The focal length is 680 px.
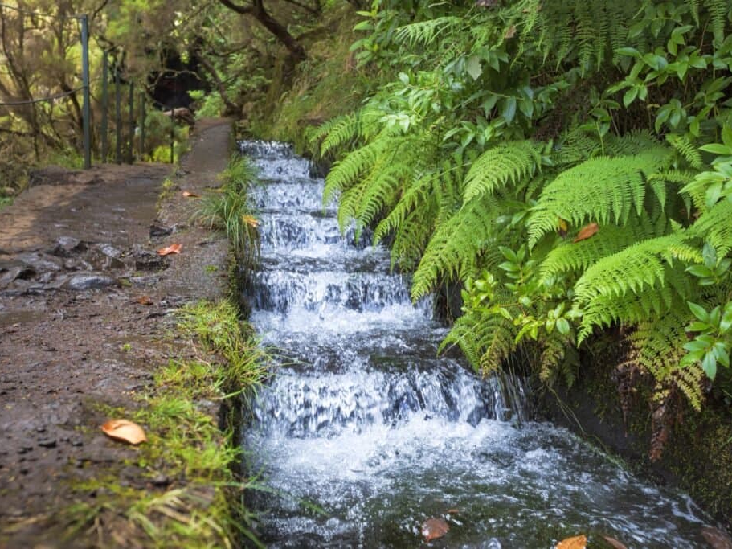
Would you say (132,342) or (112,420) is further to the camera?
(132,342)

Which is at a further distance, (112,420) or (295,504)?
(295,504)

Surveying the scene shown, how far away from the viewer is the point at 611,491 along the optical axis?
9.84 feet

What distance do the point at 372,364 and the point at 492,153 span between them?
1482 millimetres

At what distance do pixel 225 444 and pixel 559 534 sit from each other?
1.38 m

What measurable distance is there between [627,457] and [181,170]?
6.16 metres

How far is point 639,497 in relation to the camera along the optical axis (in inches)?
116

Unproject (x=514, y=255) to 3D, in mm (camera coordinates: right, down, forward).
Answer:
(666, -86, 3013)

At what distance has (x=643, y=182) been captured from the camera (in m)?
2.81

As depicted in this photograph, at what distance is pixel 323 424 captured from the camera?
3571 millimetres

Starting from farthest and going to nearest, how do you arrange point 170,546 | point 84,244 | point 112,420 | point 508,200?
point 84,244
point 508,200
point 112,420
point 170,546

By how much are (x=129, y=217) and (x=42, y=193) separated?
1521mm

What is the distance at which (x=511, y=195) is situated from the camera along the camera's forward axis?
336cm

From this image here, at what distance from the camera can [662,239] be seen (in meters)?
2.48

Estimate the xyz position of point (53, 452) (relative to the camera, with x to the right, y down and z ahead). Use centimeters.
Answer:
(-89, 51, 195)

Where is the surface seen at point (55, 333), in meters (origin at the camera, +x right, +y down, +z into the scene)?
(-1.44, 0.27, 3.16)

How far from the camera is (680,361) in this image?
2.44m

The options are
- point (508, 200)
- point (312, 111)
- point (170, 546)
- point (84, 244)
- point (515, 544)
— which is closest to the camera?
point (170, 546)

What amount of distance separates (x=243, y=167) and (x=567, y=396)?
4651 millimetres

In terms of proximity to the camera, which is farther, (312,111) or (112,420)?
(312,111)

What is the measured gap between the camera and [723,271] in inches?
94.4

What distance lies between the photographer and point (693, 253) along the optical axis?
2.35 m

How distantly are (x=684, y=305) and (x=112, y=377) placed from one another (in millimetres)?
2255
